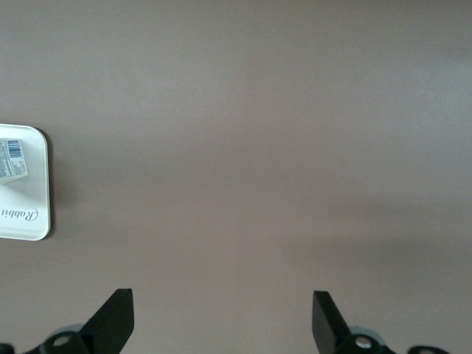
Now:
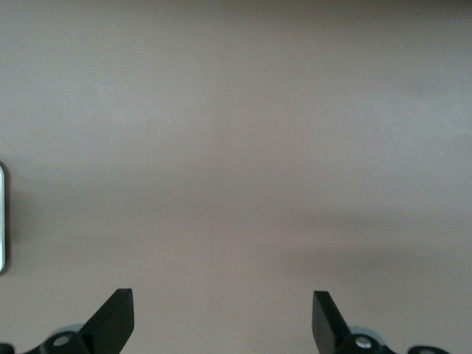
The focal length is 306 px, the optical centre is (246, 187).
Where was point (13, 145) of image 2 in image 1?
[53, 116]
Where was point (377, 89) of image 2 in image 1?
[415, 52]
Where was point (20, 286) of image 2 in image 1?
[64, 249]
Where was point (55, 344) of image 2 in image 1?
on the gripper
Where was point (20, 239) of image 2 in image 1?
[63, 205]
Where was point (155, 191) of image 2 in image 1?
[187, 160]
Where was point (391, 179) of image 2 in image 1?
[426, 148]
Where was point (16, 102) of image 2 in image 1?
[55, 73]
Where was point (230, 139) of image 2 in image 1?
[260, 107]
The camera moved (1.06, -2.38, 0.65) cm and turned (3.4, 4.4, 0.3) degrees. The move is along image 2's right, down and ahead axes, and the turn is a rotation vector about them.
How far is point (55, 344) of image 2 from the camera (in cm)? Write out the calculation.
In image 1: it moves with the camera, so can't triangulate
Depth ≈ 10.3 cm
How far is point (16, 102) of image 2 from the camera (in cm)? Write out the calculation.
In image 1: (55, 73)
Lens distortion: small
Without the rotation = (55, 73) rotated by (-3.4, -4.4, -0.3) degrees = (25, 89)
Shift in y = 89 − 102 = -13 px
Pixels from centre = 89 − 187 = -98 px
Depth = (focal length × move down − pixels from centre × move ahead) / shift = (306 × (-2.38) − (-98) × 0.65) / (-13) = (-728.28 − (-63.7)) / (-13) = -664.58 / (-13) = 51.1 cm
